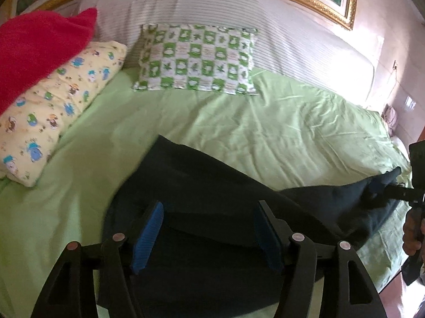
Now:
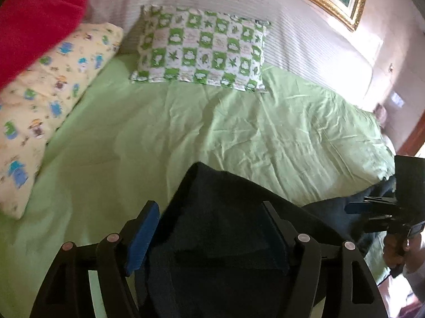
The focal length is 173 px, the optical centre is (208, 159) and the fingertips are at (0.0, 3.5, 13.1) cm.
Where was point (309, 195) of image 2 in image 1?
[290, 183]
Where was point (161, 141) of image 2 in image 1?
[150, 134]
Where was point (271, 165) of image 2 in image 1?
[250, 155]
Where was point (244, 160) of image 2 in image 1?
[221, 149]
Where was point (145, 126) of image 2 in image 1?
[139, 123]
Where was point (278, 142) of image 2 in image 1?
[260, 136]
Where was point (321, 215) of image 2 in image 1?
[304, 203]
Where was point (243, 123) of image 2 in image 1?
[227, 120]
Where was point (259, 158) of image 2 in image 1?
[237, 148]
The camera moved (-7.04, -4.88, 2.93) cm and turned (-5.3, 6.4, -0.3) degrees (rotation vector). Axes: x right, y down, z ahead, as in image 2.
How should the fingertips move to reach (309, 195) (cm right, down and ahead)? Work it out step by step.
In image 1: (290, 183)
Lens distortion: too large to triangulate
Depth ≈ 27.7 cm
Right of the camera ≈ 18.7 cm
Down from the camera ≈ 6.7 cm
Offset = (right, down, depth) − fingertips = (18.7, 6.7, 27.7) − (0.0, 3.5, 13.1) = (18.7, 3.2, 14.6) cm
Between the fingers? no
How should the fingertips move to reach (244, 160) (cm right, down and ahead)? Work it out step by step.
In image 1: (221, 149)
Lens distortion: small
Corrected for the turn = (221, 149) rotated by (5.3, -6.4, 0.3) degrees = (202, 133)
Disparity in x = 202 − 244 = -42 px
Pixels from centre = 202 − 208 = -6 px
Depth = (focal length × move right − pixels from centre × move ahead) ÷ disparity = (173 × (-7.04) − (-6) × 2.93) ÷ (-42) = (-1217.92 − (-17.58)) ÷ (-42) = -1200.34 ÷ (-42) = 28.6 cm
Right of the camera ≈ 6.1 cm
Down from the camera ≈ 0.1 cm
Offset = (right, down, depth) − fingertips = (6.1, 0.1, 28.6) − (0.0, 3.5, 13.1) = (6.1, -3.4, 15.5) cm
Between the fingers? no
